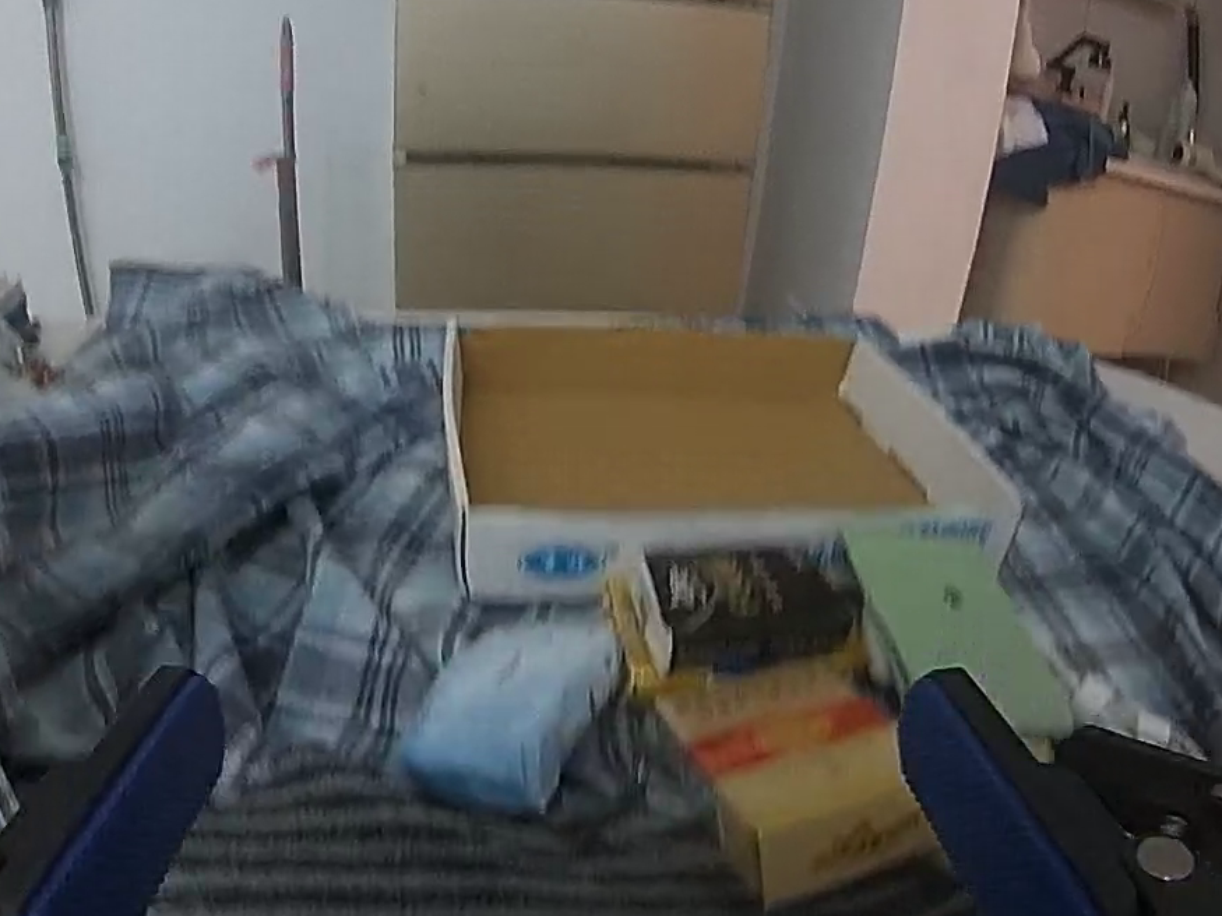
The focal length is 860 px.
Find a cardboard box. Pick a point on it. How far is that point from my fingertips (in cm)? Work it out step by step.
Where the fingertips would meet: pixel (560, 653), depth: about 13.1 cm
Cardboard box: pixel (598, 448), depth: about 42.5 cm
Forward = object depth - fingertip depth = 42.5 - 13.1 = 29.4 cm
Right of the fingertips: about 1.8 cm
Down from the fingertips: about -2.5 cm
Straight-line distance = sqrt(forward^2 + right^2 + down^2) = sqrt(29.4^2 + 1.8^2 + (-2.5)^2) = 29.6 cm
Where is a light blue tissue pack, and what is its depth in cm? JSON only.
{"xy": [496, 732], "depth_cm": 21.9}
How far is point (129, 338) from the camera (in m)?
0.398
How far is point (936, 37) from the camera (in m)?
1.207
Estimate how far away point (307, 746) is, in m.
0.251
